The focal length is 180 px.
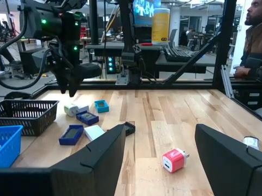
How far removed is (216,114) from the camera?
0.528 meters

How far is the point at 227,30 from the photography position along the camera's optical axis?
678mm

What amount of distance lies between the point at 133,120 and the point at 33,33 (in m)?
0.313

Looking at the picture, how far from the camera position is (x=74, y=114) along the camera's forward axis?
1.731ft

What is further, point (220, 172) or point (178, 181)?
point (178, 181)

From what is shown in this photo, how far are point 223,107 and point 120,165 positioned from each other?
0.578 meters

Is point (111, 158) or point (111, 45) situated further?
point (111, 45)

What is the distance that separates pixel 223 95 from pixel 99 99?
0.493 metres

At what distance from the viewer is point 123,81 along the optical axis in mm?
797

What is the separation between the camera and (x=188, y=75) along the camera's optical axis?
101.0 centimetres

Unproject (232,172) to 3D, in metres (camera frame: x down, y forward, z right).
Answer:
(0.029, 0.066, 0.040)

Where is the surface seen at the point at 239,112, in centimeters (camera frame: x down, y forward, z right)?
(4.6, 53.8, 34.7)

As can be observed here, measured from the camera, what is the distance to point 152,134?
43.1 cm

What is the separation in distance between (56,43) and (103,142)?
415mm

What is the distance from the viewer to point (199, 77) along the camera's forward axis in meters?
0.992

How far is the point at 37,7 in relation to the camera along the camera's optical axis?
1.219ft

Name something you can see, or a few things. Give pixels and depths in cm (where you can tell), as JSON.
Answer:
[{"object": "person", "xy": [261, 33]}, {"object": "red-and-white plug cube", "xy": [173, 160], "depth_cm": 30.0}]

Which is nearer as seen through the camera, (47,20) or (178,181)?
(178,181)
